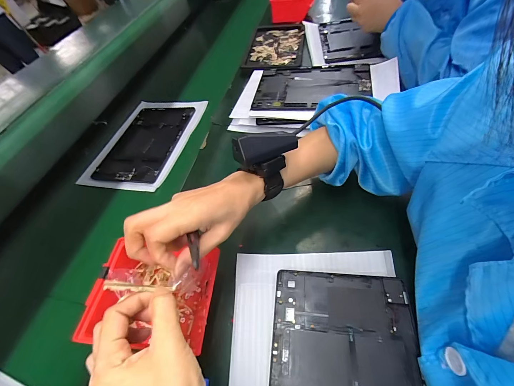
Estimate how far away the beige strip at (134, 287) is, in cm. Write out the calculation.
Opposite edges: (103, 283), (174, 290)
Actual span ≈ 6.0 cm
Span in the image = √((174 - 103)² + (290 - 283)²) = 71 px
Focal length ≈ 250 px
Depth = focal length × actual span / span in the image = 250 × 6.0 / 71 = 21.1 cm
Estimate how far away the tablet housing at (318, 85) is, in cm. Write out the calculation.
Opposite edges: (253, 97), (372, 88)
Actual span ≈ 25.6 cm
Span in the image = √((372 - 253)² + (97 - 88)²) = 119 px
Depth = focal length × actual span / span in the image = 250 × 25.6 / 119 = 53.8 cm
